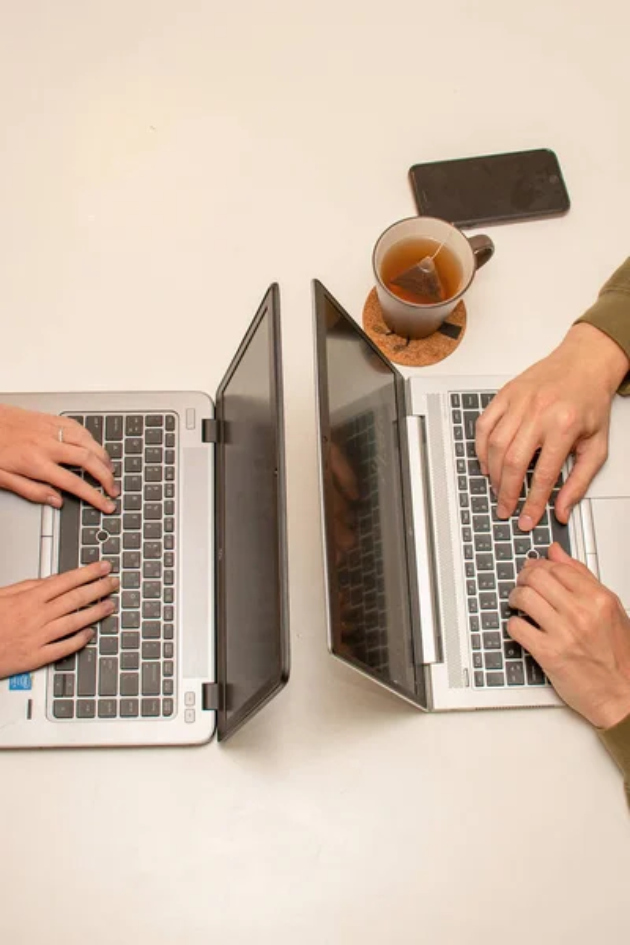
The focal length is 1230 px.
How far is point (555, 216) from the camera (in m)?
1.239
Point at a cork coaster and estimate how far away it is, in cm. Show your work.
Position in the image: (411, 345)
Endpoints: (364, 328), (459, 345)
Span in pixels = √((459 - 364)² + (345 - 328)²) = 97 px
Physical span ≈ 9.4 cm
Depth = focal length · physical span / span in pixels = 1230 · 9.4 / 97 = 119.2 cm
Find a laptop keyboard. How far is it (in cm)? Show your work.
Position in the image: (140, 570)
Endpoints: (115, 718), (140, 416)
Span in pixels = √((140 - 115)² + (718 - 416)²) = 303 px
Physical span ≈ 27.6 cm
Depth = focal length · physical span / span in pixels = 1230 · 27.6 / 303 = 112.0 cm
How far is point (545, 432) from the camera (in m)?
1.131
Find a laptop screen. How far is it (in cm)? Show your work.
Position in the image: (252, 523)
Endpoints: (240, 725), (274, 287)
Span in pixels = √((274 - 240)² + (725 - 287)²) = 439 px
Physical span ≈ 37.0 cm
Depth = focal length · physical span / span in pixels = 1230 · 37.0 / 439 = 103.7 cm
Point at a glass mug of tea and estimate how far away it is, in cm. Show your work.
Position in the image: (441, 270)
Endpoints: (388, 326), (455, 227)
Span in pixels = √((455 - 388)² + (326 - 227)²) = 120 px
Physical span ≈ 11.3 cm
Depth = focal length · physical span / span in pixels = 1230 · 11.3 / 120 = 115.8 cm
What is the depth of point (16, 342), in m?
1.203
